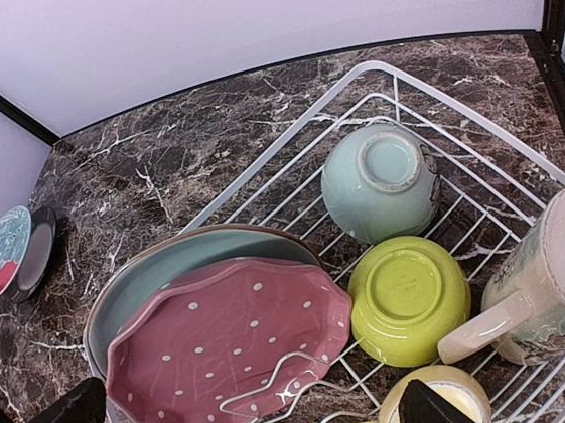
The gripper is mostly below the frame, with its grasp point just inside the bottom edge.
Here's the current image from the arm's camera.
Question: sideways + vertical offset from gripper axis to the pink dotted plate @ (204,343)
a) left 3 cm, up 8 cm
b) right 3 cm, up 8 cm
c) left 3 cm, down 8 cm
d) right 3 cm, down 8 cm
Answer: c

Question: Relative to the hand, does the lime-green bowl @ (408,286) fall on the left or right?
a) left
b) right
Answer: b

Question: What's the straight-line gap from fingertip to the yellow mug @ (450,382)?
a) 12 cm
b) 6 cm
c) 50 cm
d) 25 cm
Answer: a

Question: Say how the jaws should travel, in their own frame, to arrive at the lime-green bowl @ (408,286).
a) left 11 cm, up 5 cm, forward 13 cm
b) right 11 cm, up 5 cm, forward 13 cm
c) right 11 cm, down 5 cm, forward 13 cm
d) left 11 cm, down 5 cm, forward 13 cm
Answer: c

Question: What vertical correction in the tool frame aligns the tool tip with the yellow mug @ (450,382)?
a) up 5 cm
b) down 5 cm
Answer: b

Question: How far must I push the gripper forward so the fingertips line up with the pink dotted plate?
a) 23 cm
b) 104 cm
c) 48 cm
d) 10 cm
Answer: d

